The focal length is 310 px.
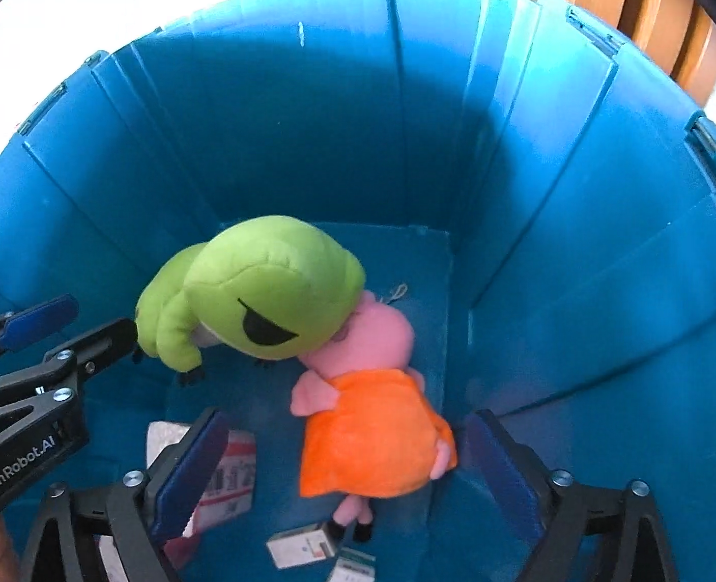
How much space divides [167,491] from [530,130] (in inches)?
9.29

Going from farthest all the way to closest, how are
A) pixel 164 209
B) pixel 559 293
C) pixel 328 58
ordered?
pixel 164 209
pixel 328 58
pixel 559 293

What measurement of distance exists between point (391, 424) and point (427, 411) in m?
0.031

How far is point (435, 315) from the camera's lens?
307 millimetres

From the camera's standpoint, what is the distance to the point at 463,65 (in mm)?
192

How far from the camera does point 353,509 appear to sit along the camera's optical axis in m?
0.213

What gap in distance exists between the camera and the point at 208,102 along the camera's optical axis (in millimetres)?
236

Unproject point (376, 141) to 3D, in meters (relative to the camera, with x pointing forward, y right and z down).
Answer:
(0.271, 0.018, -0.141)

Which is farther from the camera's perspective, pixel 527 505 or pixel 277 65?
pixel 277 65

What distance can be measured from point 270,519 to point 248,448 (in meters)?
0.080

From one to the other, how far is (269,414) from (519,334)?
0.771 feet

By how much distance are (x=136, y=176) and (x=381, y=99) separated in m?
0.241

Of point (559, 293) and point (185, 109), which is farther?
point (185, 109)

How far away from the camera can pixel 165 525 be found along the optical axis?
2.11 inches

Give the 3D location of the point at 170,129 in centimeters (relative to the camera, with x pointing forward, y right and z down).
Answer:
(25.5, -19.3, -17.6)

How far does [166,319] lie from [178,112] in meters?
0.215

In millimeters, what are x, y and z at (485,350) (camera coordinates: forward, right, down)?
(198, 87, 38)

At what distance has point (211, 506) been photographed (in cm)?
18.1

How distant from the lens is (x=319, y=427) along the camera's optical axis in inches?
8.40

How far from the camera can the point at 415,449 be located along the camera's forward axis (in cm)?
19.1

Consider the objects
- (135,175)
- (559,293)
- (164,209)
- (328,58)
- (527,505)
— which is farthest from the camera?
(164,209)

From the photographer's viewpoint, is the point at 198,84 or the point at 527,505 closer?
the point at 527,505

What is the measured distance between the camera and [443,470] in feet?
0.631
